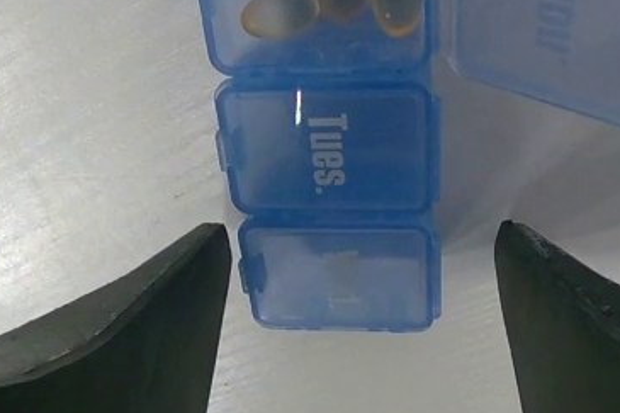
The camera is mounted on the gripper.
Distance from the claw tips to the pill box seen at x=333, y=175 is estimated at 3 cm.
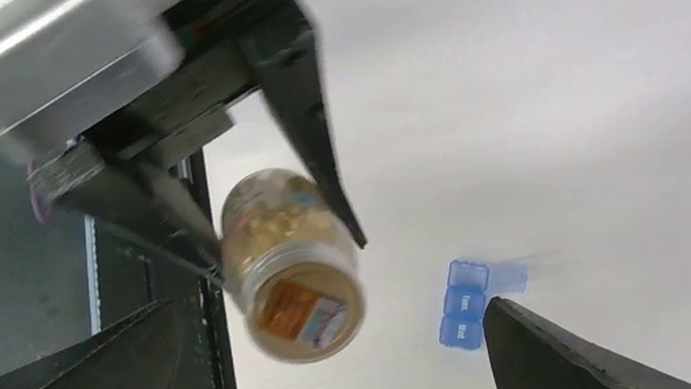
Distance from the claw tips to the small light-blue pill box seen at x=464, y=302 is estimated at 40 cm.
